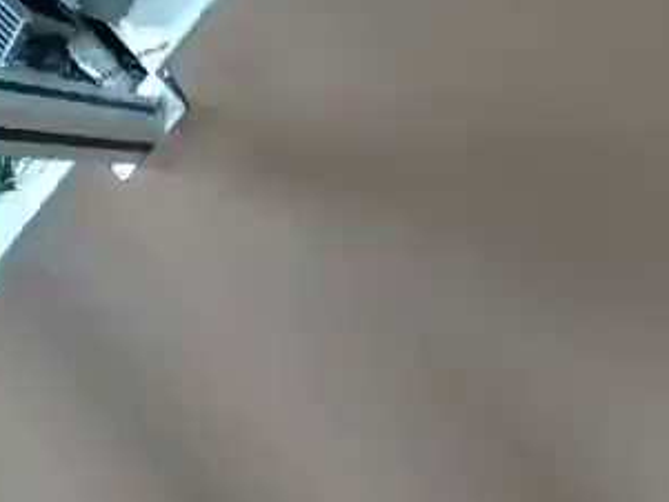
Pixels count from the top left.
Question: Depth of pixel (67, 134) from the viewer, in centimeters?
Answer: 54.1

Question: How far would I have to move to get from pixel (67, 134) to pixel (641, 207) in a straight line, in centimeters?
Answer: 35.0

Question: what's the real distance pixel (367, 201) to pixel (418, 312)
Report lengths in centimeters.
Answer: 8.1

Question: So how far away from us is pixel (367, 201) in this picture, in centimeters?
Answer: 57.4

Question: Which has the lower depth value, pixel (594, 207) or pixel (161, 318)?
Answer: pixel (594, 207)

